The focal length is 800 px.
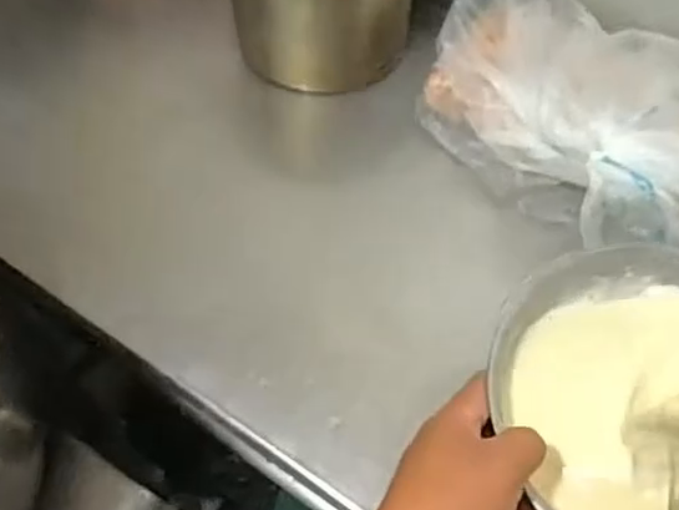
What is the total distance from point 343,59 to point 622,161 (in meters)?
0.222

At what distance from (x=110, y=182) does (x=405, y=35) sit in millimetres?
264

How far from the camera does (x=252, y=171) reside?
26.98 inches

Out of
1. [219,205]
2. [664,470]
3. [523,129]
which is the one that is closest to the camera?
[664,470]

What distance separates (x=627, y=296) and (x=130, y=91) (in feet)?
1.440

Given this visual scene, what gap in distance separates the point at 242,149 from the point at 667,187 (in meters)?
0.351

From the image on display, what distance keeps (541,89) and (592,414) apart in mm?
211

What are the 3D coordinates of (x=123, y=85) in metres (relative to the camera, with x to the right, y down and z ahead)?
(-0.180, -0.142, 0.689)

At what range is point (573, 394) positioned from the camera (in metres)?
0.452

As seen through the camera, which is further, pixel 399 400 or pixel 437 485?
pixel 399 400

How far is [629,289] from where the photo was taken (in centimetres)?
48.4

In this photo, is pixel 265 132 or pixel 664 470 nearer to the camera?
pixel 664 470

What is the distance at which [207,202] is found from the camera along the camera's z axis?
0.666m

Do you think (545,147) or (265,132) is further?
(265,132)

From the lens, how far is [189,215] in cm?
65.9

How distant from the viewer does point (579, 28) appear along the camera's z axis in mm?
547

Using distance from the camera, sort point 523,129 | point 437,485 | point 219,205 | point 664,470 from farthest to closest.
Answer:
point 219,205
point 523,129
point 664,470
point 437,485

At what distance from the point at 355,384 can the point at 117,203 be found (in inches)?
10.12

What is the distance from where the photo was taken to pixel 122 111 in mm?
683

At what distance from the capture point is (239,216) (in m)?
0.669

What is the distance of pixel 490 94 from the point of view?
21.93 inches

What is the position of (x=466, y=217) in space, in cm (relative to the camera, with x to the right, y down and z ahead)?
(10.2, -3.0, 63.8)

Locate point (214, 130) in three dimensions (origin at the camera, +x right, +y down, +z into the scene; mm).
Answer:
(-105, -105, 689)
